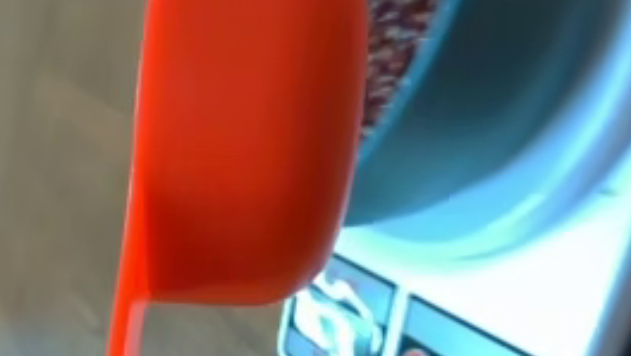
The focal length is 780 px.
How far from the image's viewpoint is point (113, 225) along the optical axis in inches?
24.28

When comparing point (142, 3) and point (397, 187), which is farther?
point (142, 3)

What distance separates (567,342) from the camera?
240 millimetres

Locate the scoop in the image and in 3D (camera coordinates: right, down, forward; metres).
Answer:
(252,99), at (-0.008, -0.010, 0.102)

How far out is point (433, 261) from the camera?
284mm

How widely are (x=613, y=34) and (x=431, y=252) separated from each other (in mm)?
86

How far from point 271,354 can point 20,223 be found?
1.931 ft

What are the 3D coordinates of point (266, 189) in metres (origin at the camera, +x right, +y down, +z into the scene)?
(-0.007, 0.002, 0.103)

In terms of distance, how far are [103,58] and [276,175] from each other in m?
0.674

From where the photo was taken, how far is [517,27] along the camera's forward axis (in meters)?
0.204

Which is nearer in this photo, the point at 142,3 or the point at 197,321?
the point at 197,321

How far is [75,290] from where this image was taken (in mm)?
664

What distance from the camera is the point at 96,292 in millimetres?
616

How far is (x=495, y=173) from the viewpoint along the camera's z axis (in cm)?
24.8

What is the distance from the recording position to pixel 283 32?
104mm

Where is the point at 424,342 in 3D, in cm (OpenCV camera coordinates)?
(3.7, 5.9, 28.6)

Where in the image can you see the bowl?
(467,99)

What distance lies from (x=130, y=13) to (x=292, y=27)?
625mm
